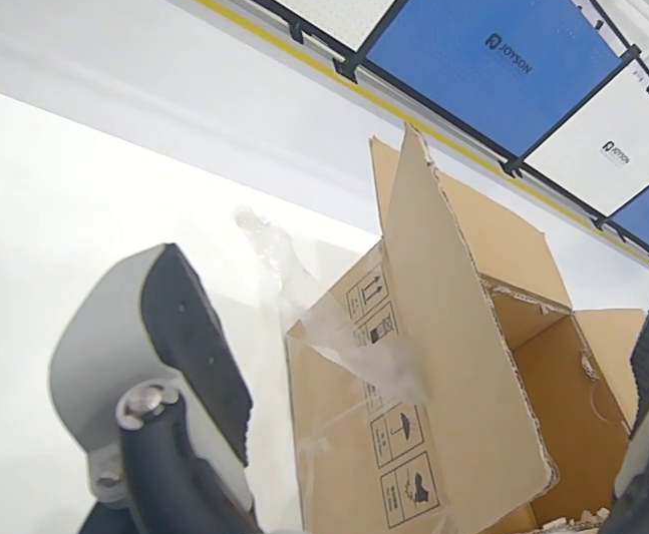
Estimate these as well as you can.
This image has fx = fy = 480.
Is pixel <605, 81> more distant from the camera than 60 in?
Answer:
yes
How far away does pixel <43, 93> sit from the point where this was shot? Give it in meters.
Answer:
1.367 m
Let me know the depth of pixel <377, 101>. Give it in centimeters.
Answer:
261.7 cm
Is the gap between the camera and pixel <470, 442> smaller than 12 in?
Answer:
yes
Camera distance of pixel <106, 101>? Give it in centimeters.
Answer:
148.0 cm
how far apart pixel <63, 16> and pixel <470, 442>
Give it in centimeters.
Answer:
181.1 cm
